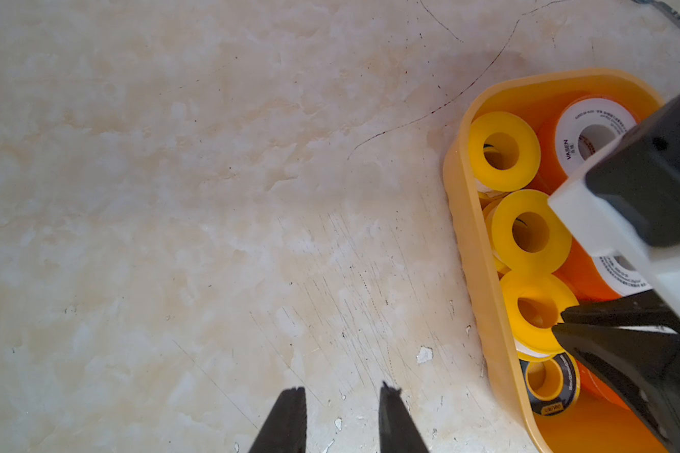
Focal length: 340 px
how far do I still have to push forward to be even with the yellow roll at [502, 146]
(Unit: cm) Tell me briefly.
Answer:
Roughly 19.3cm.
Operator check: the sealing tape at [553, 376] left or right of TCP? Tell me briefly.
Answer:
Going by the photo, right.
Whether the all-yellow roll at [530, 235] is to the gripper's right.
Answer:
yes
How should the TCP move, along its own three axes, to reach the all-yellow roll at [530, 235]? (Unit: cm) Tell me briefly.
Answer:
It's 14.6cm right, 3.8cm down and 16.0cm forward in the gripper's frame.
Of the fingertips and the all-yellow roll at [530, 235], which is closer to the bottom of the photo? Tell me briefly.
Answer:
The fingertips are closer to the bottom edge than the all-yellow roll at [530, 235].
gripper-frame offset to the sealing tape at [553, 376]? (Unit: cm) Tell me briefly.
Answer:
Move 15.9cm right, 12.0cm down and 11.1cm forward.
